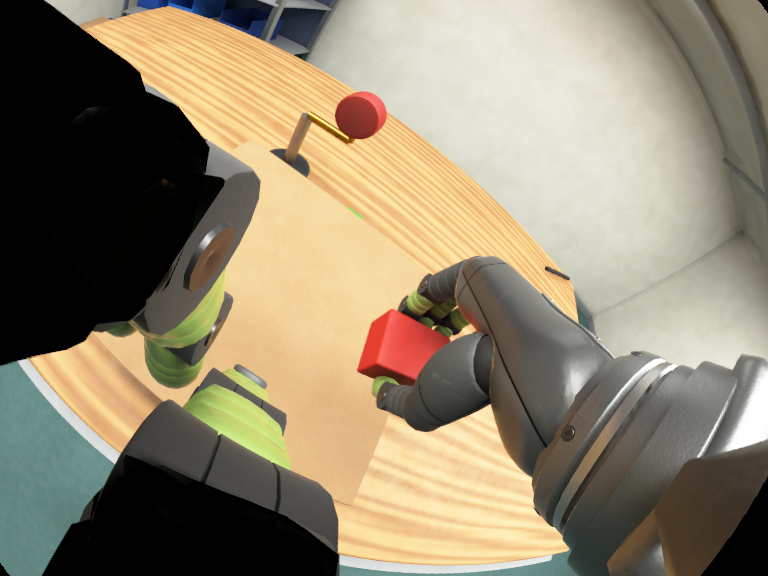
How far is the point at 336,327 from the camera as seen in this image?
32.3 cm

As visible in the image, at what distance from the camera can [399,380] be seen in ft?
0.575

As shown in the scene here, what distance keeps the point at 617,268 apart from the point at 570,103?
97.74 inches

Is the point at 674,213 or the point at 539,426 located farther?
the point at 674,213

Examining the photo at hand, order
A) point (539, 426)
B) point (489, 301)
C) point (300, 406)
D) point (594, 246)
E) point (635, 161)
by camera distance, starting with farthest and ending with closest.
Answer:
point (594, 246), point (635, 161), point (300, 406), point (489, 301), point (539, 426)

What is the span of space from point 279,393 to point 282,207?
0.772 ft

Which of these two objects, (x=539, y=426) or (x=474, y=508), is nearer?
(x=539, y=426)

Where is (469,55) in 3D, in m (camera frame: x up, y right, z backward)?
(2.318, 0.853, -2.084)

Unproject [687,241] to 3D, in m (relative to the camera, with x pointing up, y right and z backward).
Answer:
(0.657, 4.289, -2.328)

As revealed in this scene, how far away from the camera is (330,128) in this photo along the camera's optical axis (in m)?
0.610

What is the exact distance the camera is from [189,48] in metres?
0.735

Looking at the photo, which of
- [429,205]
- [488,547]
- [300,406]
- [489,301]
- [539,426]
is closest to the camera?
[539,426]

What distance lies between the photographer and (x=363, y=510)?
0.453 metres

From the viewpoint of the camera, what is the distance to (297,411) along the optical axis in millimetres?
257

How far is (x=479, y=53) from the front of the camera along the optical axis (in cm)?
203.4

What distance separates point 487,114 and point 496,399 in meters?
3.255

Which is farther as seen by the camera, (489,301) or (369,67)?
(369,67)

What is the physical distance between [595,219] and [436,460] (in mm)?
3664

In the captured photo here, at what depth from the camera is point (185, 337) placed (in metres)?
0.031

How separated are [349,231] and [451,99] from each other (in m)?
2.963

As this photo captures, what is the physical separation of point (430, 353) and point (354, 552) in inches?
21.27

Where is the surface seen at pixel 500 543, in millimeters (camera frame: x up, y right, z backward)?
(-755, 344, -549)

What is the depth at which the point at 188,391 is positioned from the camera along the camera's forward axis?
0.208m
